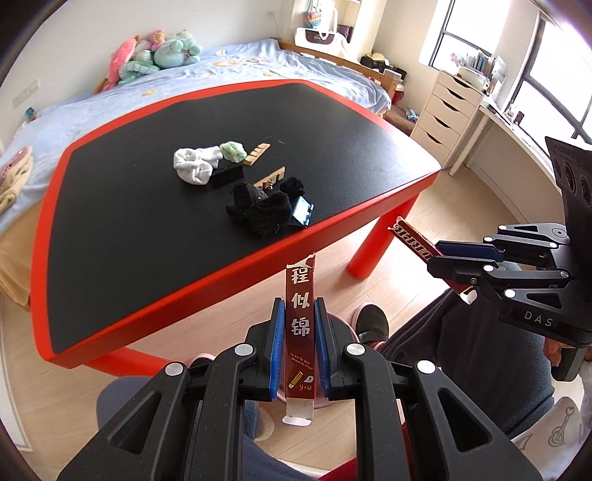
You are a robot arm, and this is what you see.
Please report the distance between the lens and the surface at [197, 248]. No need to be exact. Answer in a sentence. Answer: In this image, the depth of the surface at [197, 248] is roughly 20 cm.
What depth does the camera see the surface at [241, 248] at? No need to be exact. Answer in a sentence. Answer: The distance between the lens and the surface at [241, 248] is 21 cm.
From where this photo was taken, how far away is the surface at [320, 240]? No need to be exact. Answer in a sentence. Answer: The distance from the camera to the surface at [320, 240] comes out to 25 cm.
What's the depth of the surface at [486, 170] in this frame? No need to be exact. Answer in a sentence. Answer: Measured from the camera, the surface at [486, 170] is 140 cm away.
